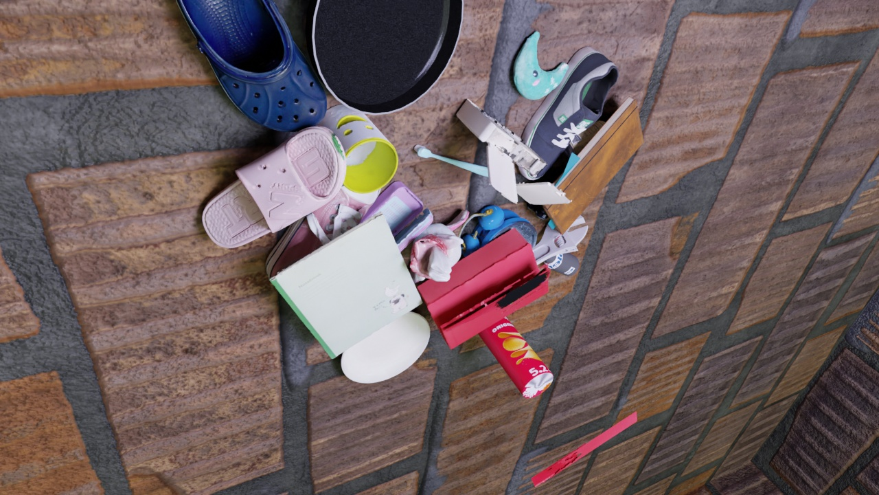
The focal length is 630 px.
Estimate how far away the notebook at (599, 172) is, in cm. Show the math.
Edge pixels: (639, 111), (547, 216)
True size across the line of sight ≈ 24.7 cm
Size in the image = √((639 − 547)² + (216 − 111)²) = 140 px
Distance from the camera = focal length × true size ÷ size in the image = 630 × 24.7 ÷ 140 = 111.2 cm
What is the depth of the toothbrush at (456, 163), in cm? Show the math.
Edge pixels: (413, 149), (488, 173)
True size across the line of sight ≈ 12.8 cm
Size in the image = √((488 − 413)² + (173 − 149)²) = 79 px
Distance from the camera = focal length × true size ÷ size in the image = 630 × 12.8 ÷ 79 = 102.1 cm
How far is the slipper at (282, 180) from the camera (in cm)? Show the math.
Edge pixels: (205, 231), (342, 147)
True size across the line of sight ≈ 20.5 cm
Size in the image = √((342 − 205)² + (231 − 147)²) = 161 px
Distance from the camera = focal length × true size ÷ size in the image = 630 × 20.5 ÷ 161 = 80.2 cm
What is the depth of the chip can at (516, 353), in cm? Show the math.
Edge pixels: (493, 324), (543, 392)
True size across the line of sight ≈ 16.2 cm
Size in the image = √((543 − 493)² + (392 − 324)²) = 84 px
Distance from the camera = focal length × true size ÷ size in the image = 630 × 16.2 ÷ 84 = 121.5 cm
